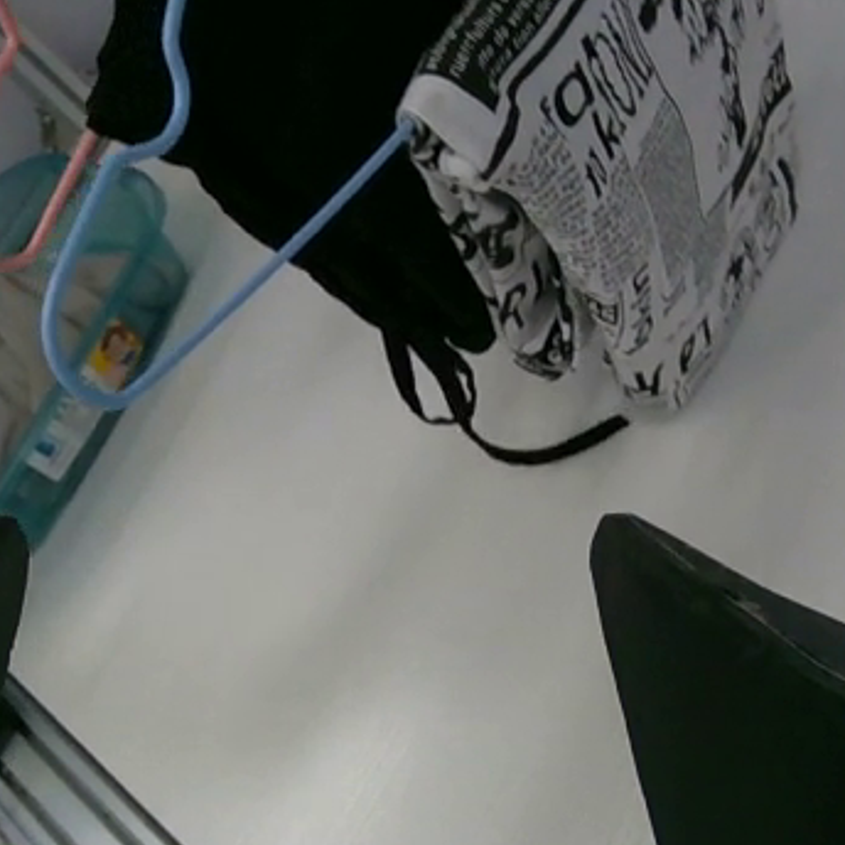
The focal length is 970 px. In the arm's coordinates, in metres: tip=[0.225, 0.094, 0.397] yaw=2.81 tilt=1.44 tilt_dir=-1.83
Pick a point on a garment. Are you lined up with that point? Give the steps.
Garment: pixel (603, 106)
Spot straight below the gripper: (707, 826)
Offset right in the image ≈ 0.041 m, ignoring height (the point only appears left of the landing spot because of the viewpoint)
Offset up in the image ≈ 0.221 m
Image right, in the arm's axes = (cos(yaw), sin(yaw)) = (cos(2.81), sin(2.81)) = (-0.946, 0.326)
Image up, in the arm's axes = (-sin(yaw), cos(yaw)) = (-0.326, -0.946)
Move = offset right * image right + offset up * image up = 0.041 * (-0.946, 0.326) + 0.221 * (-0.326, -0.946) = (-0.111, -0.196) m
Target = tip + move = (0.225, 0.094) + (-0.111, -0.196) = (0.114, -0.102) m
Length of the move = sqrt((-0.111)^2 + (-0.196)^2) = 0.225 m
Lined up (within 0.02 m)? 0.225 >= 0.02, so no
